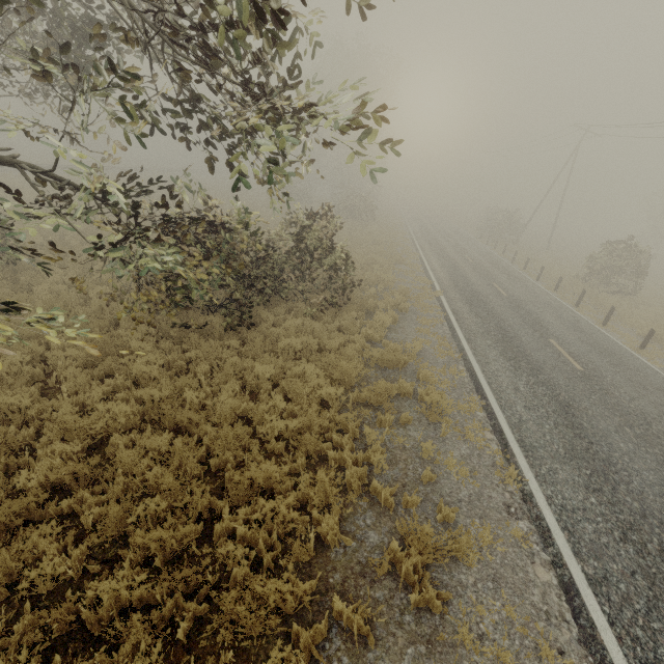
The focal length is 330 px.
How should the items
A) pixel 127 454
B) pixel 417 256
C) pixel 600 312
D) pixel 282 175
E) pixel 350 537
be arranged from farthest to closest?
pixel 417 256 > pixel 600 312 > pixel 282 175 > pixel 127 454 > pixel 350 537

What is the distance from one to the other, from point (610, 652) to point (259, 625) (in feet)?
14.3

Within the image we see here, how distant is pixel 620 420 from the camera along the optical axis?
854 cm

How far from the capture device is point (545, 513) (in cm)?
582

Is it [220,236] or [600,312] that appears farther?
[600,312]

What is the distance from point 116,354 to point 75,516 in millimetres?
4212

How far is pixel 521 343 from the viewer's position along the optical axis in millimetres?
12055

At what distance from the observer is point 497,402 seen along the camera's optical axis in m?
8.66

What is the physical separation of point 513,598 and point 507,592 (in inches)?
3.0

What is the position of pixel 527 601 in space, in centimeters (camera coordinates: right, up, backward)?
(274, -377, -464)

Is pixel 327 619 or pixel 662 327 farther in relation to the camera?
pixel 662 327

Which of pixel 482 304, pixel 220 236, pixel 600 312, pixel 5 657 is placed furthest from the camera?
pixel 600 312

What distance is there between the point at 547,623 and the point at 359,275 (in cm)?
1337

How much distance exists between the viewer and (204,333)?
31.9 feet

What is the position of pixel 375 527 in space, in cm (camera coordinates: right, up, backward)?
(68, -311, -528)

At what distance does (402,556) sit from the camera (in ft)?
15.4

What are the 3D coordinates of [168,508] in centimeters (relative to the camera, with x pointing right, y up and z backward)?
(-249, -269, -505)

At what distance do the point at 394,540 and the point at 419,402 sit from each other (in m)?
4.04

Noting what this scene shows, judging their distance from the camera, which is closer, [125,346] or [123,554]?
[123,554]

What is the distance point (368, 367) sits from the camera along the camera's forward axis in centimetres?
929
